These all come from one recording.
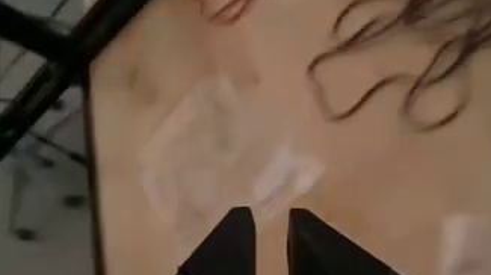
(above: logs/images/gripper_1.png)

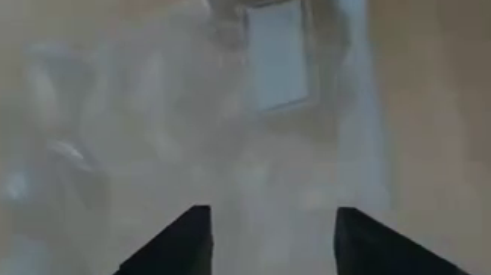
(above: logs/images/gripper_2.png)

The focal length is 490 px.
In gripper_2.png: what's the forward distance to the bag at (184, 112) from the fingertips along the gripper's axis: around 93mm
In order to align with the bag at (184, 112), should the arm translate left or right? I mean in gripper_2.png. left
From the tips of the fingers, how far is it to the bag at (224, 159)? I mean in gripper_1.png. around 335mm
